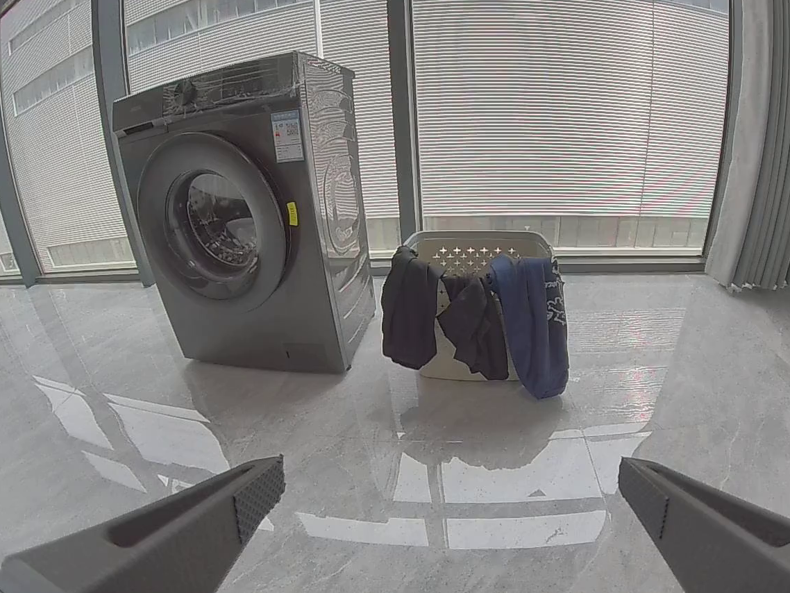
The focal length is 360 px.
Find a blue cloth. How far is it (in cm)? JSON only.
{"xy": [526, 286], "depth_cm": 78.6}
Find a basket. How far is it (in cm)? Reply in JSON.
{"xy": [457, 253], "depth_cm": 106.6}
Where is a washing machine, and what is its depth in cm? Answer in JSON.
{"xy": [239, 160], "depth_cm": 71.2}
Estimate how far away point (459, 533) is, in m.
0.580
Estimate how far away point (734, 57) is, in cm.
117.3
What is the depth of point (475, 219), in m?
1.612
